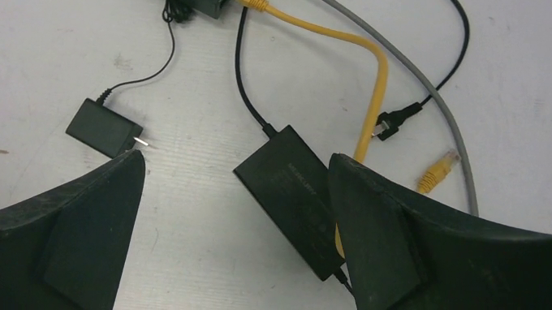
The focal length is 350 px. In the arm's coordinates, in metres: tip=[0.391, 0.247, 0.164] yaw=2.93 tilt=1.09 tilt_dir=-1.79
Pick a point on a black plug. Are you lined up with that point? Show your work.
Black plug: at (390, 121)
Spot straight below the gripper: (237, 174)
Error right in the image ≈ 0.126 m
Error up in the image ≈ 0.043 m
Image right, in the arm's axes = (cos(yaw), sin(yaw)) = (cos(2.93), sin(2.93)) = (-0.978, 0.210)
Image up, in the arm's axes = (-sin(yaw), cos(yaw)) = (-0.210, -0.978)
Move = error right × image right + error up × image up = 0.126 × (-0.978, 0.210) + 0.043 × (-0.210, -0.978) = (-0.132, -0.016) m
Target = tip + move = (0.391, 0.247) + (-0.132, -0.016) = (0.259, 0.231) m
Distance to move = √((-0.132)² + (-0.016)²) = 0.133 m
Lined up (within 0.02 m)? 0.133 ≥ 0.02, so no
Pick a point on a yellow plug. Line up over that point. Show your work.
Yellow plug: at (437, 172)
Spot straight below the gripper: (237, 174)
Error right in the image ≈ 0.168 m
Error up in the image ≈ 0.001 m
Image right, in the arm's axes = (cos(yaw), sin(yaw)) = (cos(2.93), sin(2.93)) = (-0.978, 0.210)
Image up, in the arm's axes = (-sin(yaw), cos(yaw)) = (-0.210, -0.978)
Move = error right × image right + error up × image up = 0.168 × (-0.978, 0.210) + 0.001 × (-0.210, -0.978) = (-0.165, 0.034) m
Target = tip + move = (0.391, 0.247) + (-0.165, 0.034) = (0.226, 0.281) m
Distance to move = √((-0.165)² + 0.034²) = 0.168 m
Lined up to begin with (within 0.02 m)? 0.168 ≥ 0.02, so no
